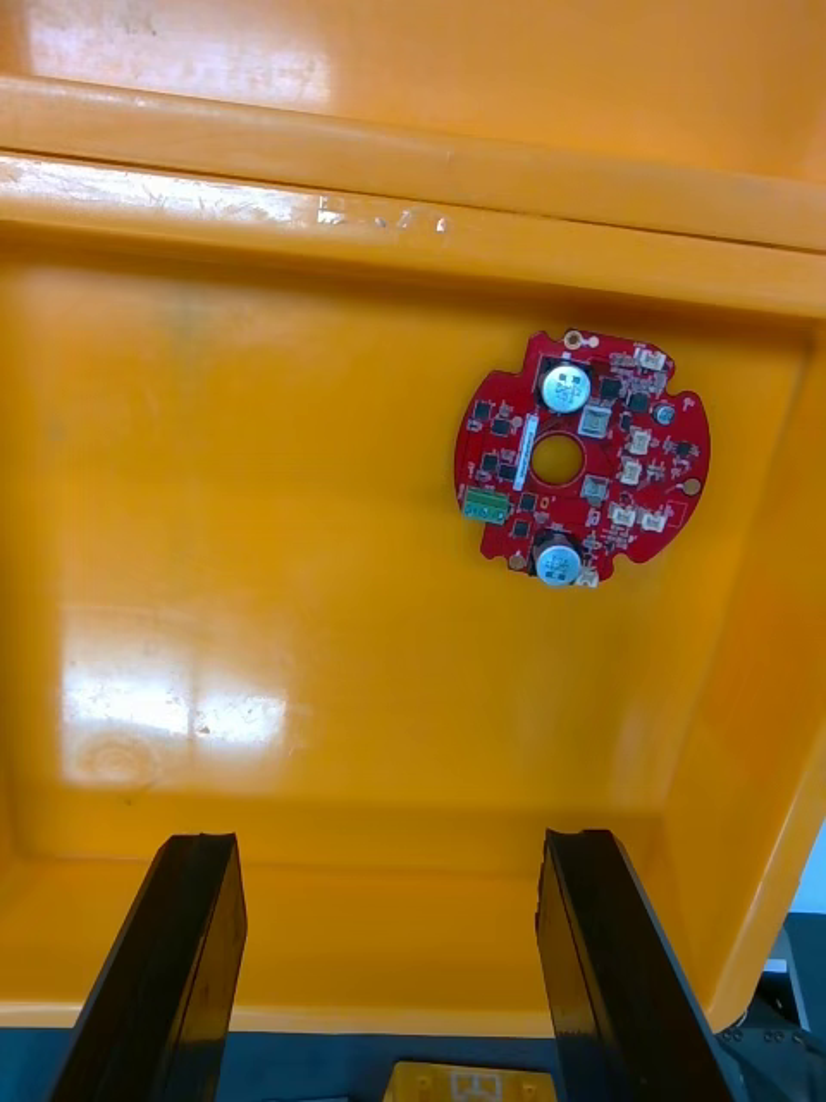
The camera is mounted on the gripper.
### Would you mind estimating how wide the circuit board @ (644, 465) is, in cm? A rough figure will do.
Just about 9cm.

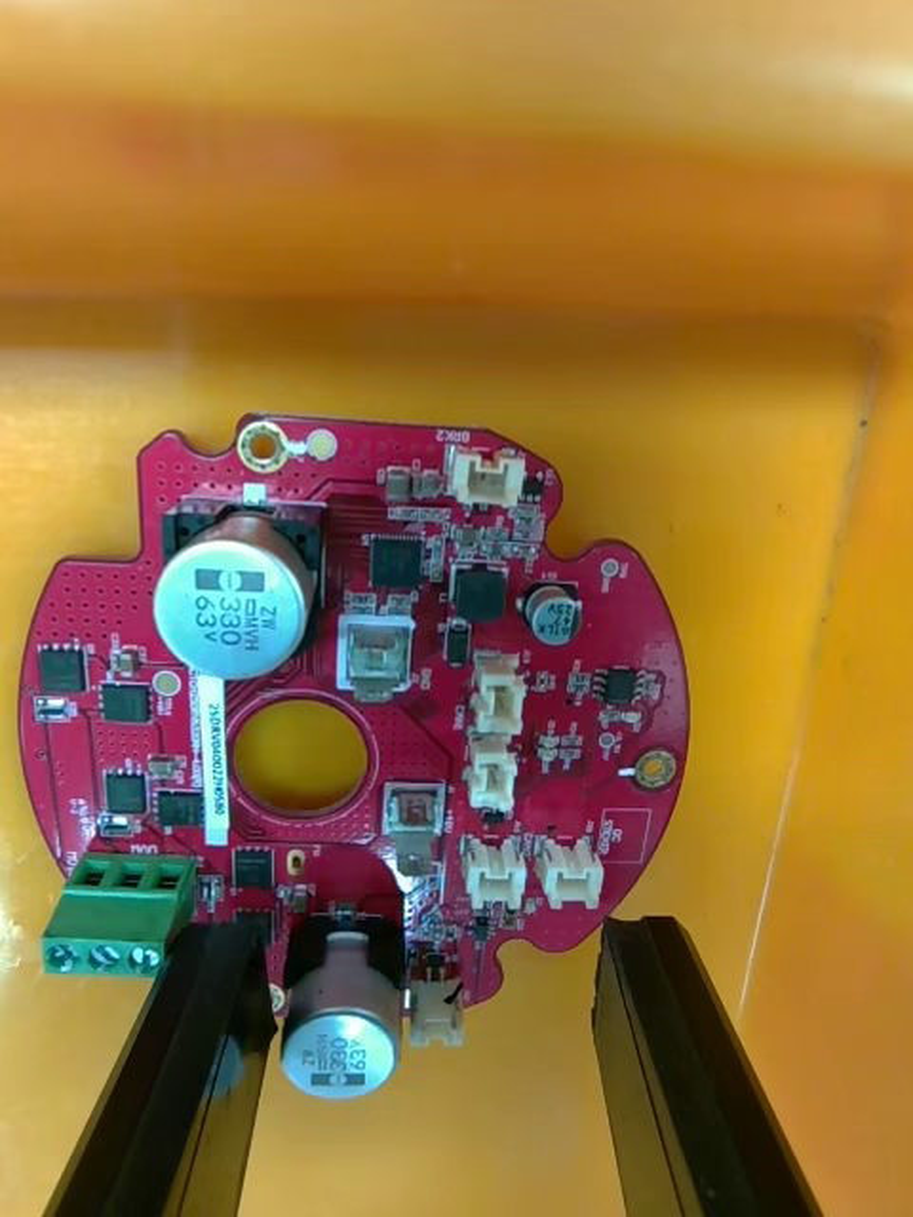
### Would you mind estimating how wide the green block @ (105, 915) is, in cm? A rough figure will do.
Just about 2cm.

